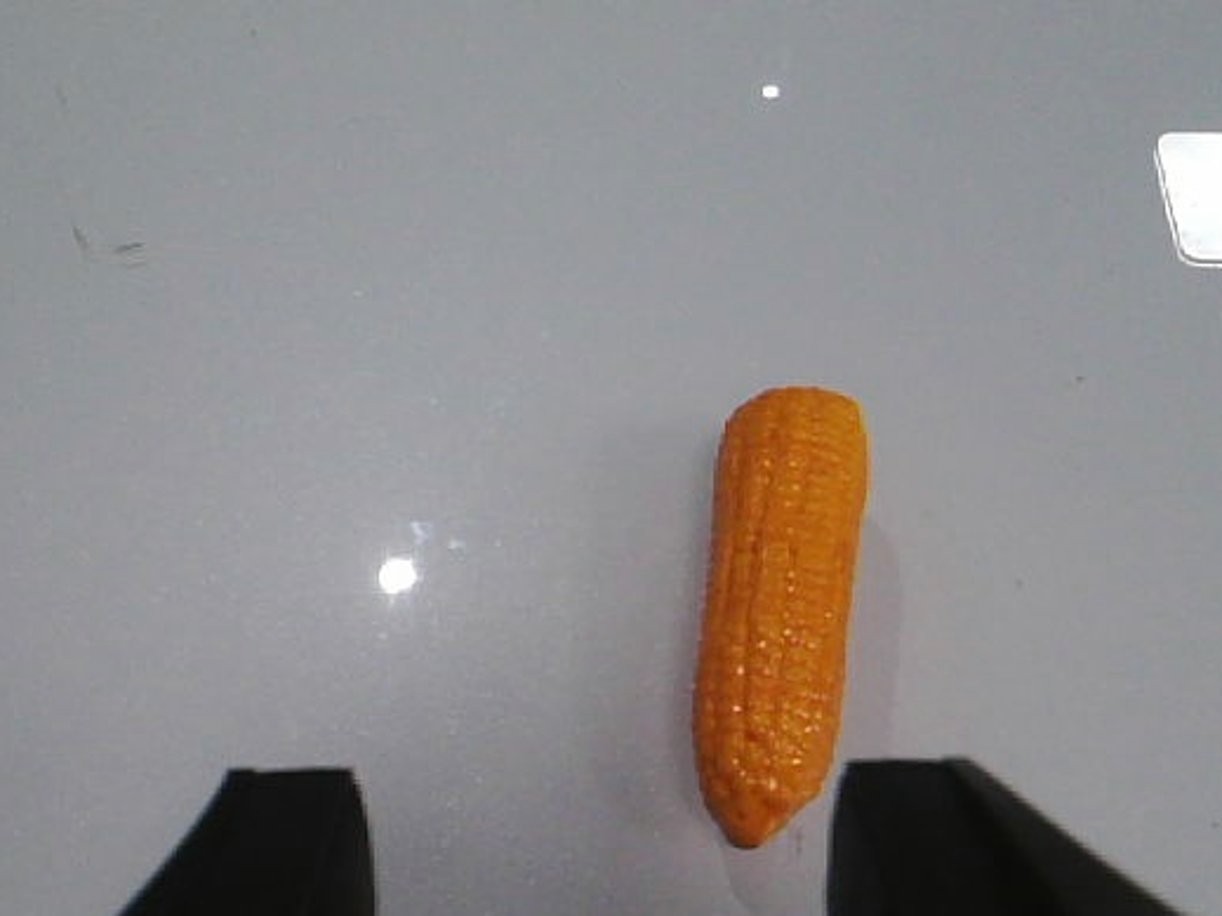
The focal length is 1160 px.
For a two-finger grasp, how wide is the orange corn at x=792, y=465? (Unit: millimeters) 38 mm
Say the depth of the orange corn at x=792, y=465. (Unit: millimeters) 326 mm
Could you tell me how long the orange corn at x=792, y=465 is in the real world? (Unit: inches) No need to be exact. 5 in
